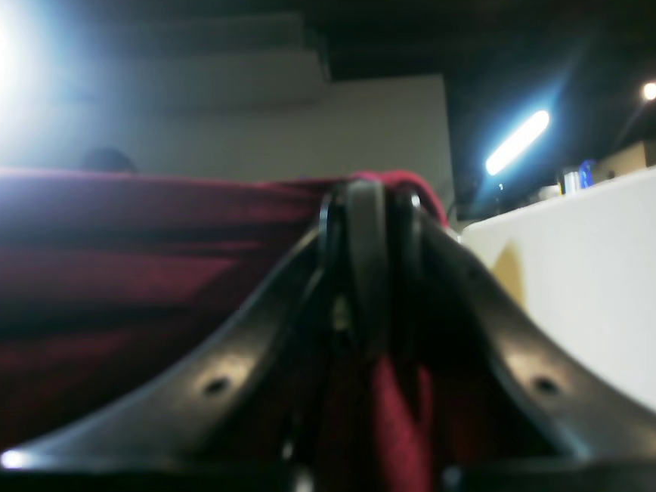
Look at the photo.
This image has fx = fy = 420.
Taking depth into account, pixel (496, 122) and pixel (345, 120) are 1.56 m apart.
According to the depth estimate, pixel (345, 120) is 3.77 m from the camera.
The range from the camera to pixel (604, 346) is 0.45 m.
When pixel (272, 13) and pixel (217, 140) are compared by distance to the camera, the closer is pixel (272, 13).
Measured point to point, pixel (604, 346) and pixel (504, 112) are 4.14 m apart.
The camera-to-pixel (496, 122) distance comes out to 4.00 m.
